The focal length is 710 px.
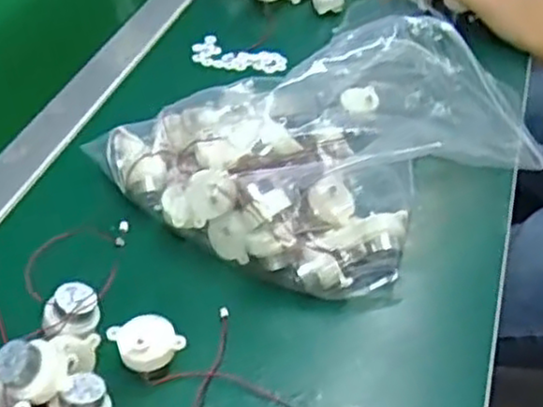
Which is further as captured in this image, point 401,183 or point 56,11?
point 56,11

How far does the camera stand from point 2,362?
14.67 inches

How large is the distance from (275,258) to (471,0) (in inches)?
15.10

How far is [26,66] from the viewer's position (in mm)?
831

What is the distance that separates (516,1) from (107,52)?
39.4cm

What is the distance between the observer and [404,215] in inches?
19.00

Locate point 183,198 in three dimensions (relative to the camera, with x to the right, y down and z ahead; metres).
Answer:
(-0.059, -0.003, 0.481)

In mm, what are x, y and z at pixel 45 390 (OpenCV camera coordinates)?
(-117, 97, 373)

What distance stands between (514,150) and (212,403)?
0.332 metres

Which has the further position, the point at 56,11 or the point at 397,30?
the point at 56,11

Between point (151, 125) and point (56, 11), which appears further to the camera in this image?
point (56, 11)

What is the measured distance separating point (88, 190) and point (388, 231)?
8.84 inches

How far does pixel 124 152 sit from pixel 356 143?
173 mm

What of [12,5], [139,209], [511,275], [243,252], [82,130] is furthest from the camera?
[12,5]

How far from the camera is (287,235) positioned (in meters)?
0.448

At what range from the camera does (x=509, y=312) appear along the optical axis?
2.357 feet

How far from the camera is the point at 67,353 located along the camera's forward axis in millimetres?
396

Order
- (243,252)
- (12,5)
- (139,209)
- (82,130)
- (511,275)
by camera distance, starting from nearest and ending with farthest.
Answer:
(243,252)
(139,209)
(82,130)
(511,275)
(12,5)

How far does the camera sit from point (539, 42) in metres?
0.683

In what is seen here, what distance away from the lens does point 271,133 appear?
1.612ft

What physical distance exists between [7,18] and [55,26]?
0.055m

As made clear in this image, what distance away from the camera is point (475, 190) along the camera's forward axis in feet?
1.785

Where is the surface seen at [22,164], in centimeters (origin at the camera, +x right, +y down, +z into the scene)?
(-18.7, -2.9, 54.5)
